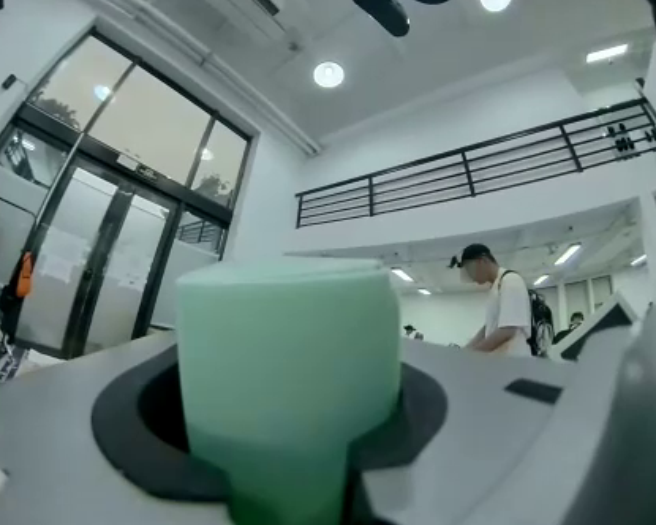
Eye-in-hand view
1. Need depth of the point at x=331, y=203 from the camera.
approx. 13.6 ft
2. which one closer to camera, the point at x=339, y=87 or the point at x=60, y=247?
the point at x=60, y=247
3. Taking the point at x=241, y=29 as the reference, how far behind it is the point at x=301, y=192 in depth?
approx. 7.5 ft
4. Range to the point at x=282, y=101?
approx. 13.3 ft
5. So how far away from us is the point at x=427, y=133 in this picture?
approx. 11.4 ft
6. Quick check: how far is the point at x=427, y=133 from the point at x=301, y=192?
approx. 8.2 ft
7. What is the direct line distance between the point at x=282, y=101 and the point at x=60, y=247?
approx. 14.8 ft
